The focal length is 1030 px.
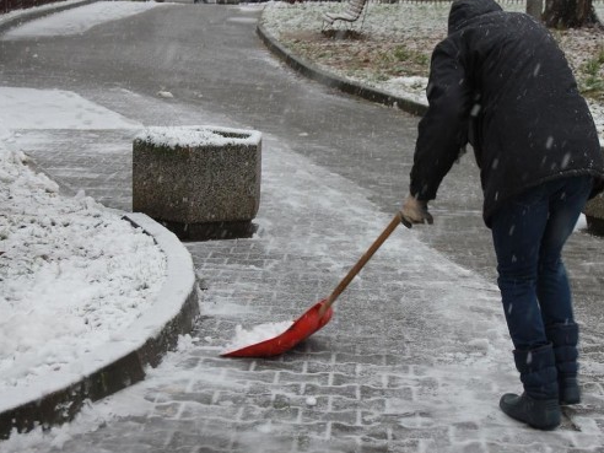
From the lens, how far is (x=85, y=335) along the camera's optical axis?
4.73 m

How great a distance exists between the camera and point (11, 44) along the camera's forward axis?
1816 centimetres

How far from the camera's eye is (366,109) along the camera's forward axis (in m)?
13.9

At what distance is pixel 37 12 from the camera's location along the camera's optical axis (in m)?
22.9

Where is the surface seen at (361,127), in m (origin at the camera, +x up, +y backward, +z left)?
(1.22, -12.59, -0.73)

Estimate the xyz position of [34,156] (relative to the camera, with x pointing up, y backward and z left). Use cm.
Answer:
(63, -941, 240)

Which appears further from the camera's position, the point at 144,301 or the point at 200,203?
the point at 200,203

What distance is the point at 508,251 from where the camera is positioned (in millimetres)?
4147

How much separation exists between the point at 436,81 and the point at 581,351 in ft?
5.92

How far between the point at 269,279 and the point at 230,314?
725mm

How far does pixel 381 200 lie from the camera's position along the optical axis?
28.1 ft

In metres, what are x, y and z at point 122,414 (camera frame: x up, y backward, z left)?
(-0.77, -4.26, 0.73)

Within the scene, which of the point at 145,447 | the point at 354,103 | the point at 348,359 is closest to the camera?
the point at 145,447

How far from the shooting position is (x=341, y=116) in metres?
13.3

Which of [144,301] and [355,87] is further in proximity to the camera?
[355,87]

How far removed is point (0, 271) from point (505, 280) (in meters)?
2.83

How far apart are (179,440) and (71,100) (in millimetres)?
9489

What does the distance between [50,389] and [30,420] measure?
0.15 metres

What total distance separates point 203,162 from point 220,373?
93.4 inches

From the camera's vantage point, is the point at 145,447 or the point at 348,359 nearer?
the point at 145,447

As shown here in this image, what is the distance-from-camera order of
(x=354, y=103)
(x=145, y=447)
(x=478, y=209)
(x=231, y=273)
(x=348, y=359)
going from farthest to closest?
(x=354, y=103), (x=478, y=209), (x=231, y=273), (x=348, y=359), (x=145, y=447)

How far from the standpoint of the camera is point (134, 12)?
26104 mm

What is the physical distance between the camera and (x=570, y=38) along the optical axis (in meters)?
19.6
